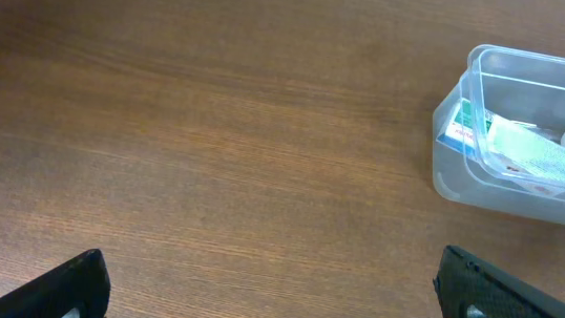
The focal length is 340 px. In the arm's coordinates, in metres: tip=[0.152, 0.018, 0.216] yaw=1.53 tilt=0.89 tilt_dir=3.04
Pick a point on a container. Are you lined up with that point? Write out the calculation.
Container: pixel (546, 91)
Spot straight below the gripper: (254, 291)
Gap right in the image ≈ 0.289 m
Gap up in the image ≈ 0.190 m
Image right, in the arm's axes = (cos(yaw), sin(yaw)) = (cos(1.53), sin(1.53)) = (0.041, 0.999)
Image up, in the arm's axes = (-sin(yaw), cos(yaw)) = (-0.999, 0.041)
Move = gap right × image right + gap up × image up = 0.289 × (0.041, 0.999) + 0.190 × (-0.999, 0.041) = (-0.178, 0.297) m
Target = tip + move = (0.152, 0.018) + (-0.178, 0.297) = (-0.026, 0.315) m
Length of the move = √((-0.178)² + 0.297²) = 0.346 m
Lined up (within 0.02 m)? 0.346 ≥ 0.02, so no
